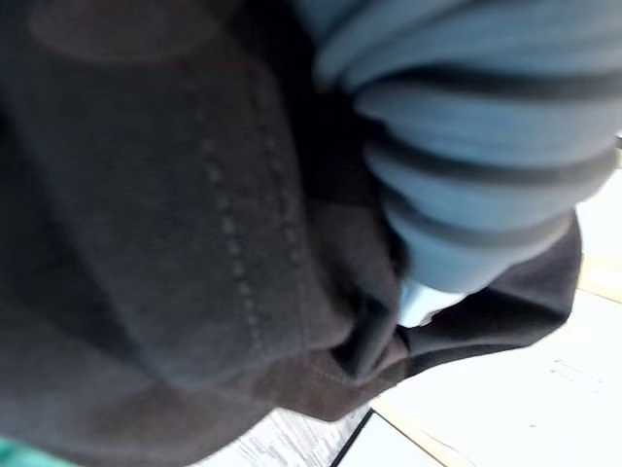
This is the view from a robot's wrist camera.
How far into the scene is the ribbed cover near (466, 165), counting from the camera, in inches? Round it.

2 in

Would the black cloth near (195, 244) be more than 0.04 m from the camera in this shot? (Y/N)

Y

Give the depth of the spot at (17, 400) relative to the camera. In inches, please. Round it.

2 in

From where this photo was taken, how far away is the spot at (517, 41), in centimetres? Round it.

4 cm

